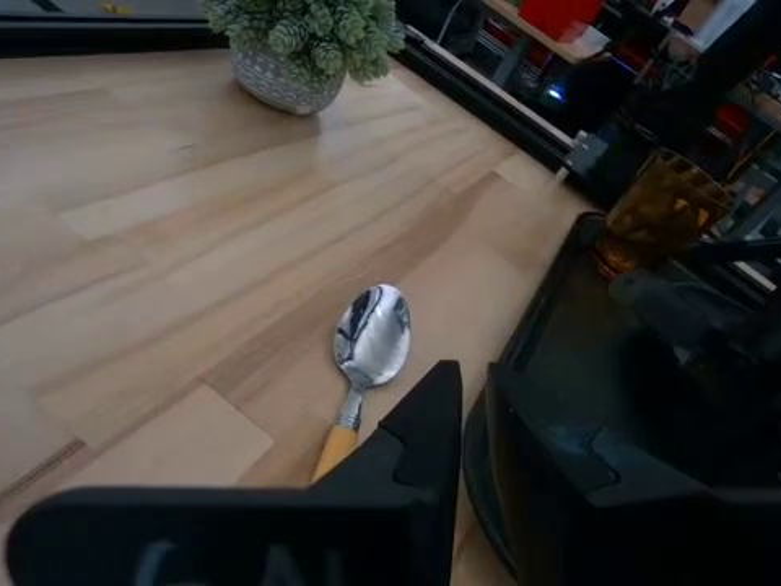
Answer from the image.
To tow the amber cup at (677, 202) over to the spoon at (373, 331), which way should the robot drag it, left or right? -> left
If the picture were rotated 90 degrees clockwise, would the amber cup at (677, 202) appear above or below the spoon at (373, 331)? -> below
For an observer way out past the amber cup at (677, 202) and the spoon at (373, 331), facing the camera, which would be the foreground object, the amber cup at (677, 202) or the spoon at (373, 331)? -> the amber cup
